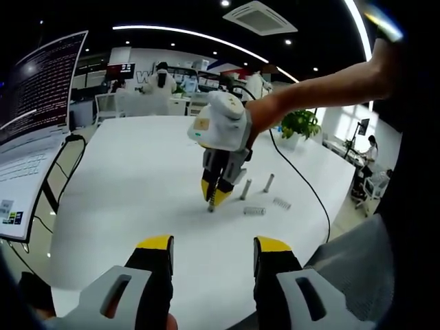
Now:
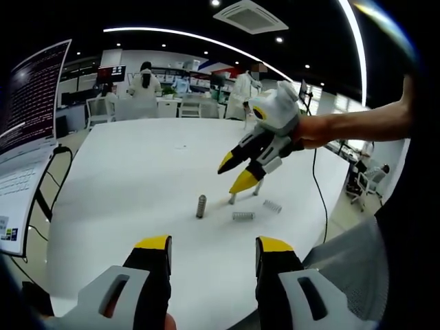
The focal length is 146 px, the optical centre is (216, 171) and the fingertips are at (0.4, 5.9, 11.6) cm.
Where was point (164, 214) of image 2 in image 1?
[172, 208]
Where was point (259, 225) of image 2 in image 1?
[268, 220]
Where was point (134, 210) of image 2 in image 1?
[141, 204]
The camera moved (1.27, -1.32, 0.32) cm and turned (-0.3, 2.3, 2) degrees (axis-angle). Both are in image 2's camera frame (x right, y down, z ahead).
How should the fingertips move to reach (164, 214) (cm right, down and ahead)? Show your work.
In image 1: (172, 208)
Lens distortion: small
With the camera's turn undone = (172, 208) rotated by (0.3, -2.3, -2) degrees = (167, 209)
Shift in y = 209 - 214 = -5 px, too small to triangulate
Estimated depth ≈ 28.8 cm
Right of the camera ≈ -11.0 cm
Down from the camera ≈ 9.1 cm
Offset = (right, down, depth) - fingertips = (-11.0, 9.1, 28.8) - (0.4, 5.9, 11.6) = (-11.4, 3.2, 17.2) cm
Between the fingers? no
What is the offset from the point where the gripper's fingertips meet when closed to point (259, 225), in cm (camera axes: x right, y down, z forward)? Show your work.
In image 1: (268, 220)
Lens distortion: small
With the camera's turn undone = (268, 220) rotated by (0.3, -2.3, -2) degrees = (263, 217)
Shift in y = 217 - 225 = -8 px, too small to triangulate
Estimated depth ≈ 30.8 cm
Right of the camera ≈ 9.9 cm
Down from the camera ≈ 12.3 cm
Offset = (right, down, depth) - fingertips = (9.9, 12.3, 30.8) - (0.4, 5.9, 11.6) = (9.5, 6.4, 19.2) cm
Between the fingers? no
